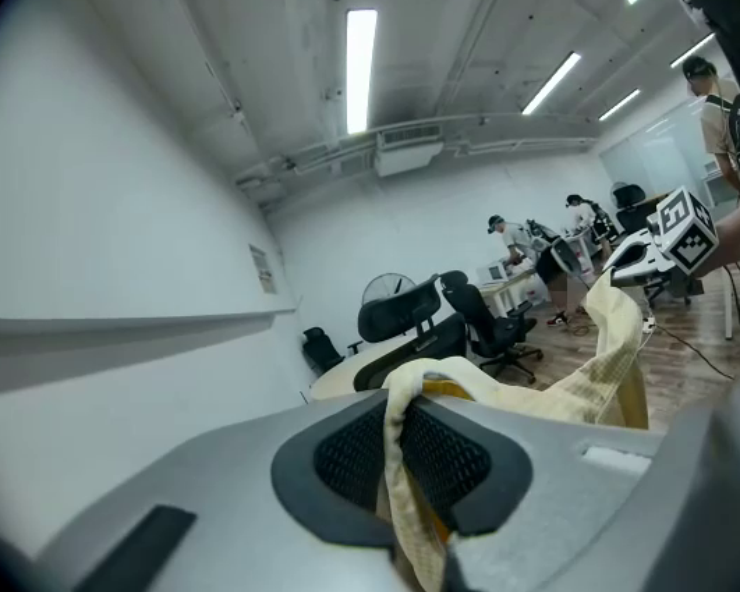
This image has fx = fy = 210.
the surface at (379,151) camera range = 2.43 m
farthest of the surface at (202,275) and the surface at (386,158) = the surface at (386,158)
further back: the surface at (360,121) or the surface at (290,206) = the surface at (290,206)
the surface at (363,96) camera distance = 1.37 m
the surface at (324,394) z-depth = 1.36 m
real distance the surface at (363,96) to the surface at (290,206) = 2.05 m
